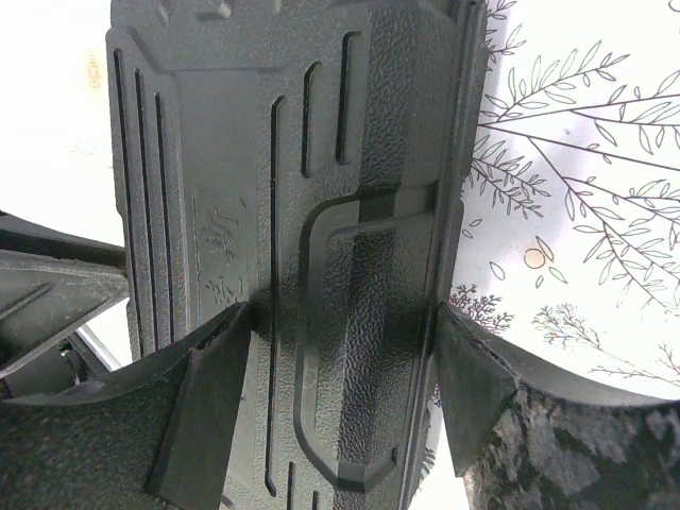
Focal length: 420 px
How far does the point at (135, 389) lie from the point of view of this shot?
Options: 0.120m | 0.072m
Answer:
0.072m
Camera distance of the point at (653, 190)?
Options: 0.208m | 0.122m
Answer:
0.122m
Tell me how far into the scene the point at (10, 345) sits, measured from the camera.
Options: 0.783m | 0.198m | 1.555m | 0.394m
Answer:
0.198m
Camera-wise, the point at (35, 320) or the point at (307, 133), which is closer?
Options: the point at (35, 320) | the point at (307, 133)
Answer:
the point at (307, 133)
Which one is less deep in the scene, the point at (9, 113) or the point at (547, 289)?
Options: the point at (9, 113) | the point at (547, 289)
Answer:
the point at (547, 289)
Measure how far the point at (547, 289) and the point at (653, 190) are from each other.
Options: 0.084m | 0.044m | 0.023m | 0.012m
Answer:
0.044m
